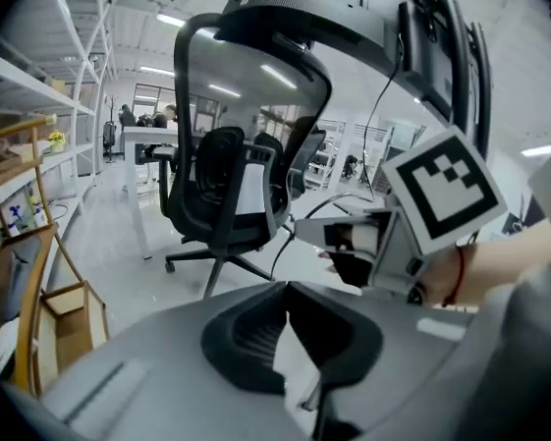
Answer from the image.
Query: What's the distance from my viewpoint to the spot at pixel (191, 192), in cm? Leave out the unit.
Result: 42.6
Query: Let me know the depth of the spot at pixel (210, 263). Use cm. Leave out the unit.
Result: 89.5
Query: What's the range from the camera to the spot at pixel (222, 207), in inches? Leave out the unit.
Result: 17.0
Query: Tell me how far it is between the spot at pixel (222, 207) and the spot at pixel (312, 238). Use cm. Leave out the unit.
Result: 35.0
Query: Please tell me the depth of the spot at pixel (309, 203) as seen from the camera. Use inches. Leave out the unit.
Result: 97.5
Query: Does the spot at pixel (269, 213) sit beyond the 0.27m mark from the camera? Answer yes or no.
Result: Yes.
